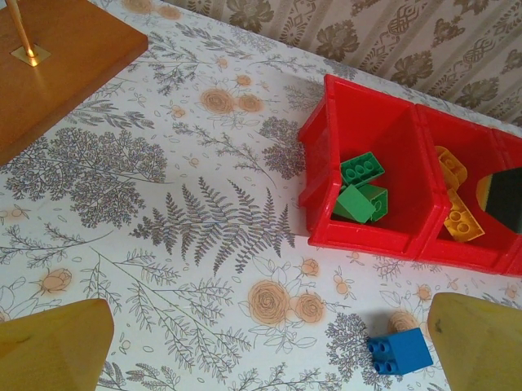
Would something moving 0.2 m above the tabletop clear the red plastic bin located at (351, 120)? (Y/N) Y
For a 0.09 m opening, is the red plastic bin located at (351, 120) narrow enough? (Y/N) N
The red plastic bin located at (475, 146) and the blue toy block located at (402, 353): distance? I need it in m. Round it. approx 0.29 m
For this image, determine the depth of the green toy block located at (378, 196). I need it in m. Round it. Roughly 0.36 m.
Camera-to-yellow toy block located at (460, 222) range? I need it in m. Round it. It's about 0.38 m away.
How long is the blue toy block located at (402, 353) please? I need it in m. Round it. Roughly 0.05 m.
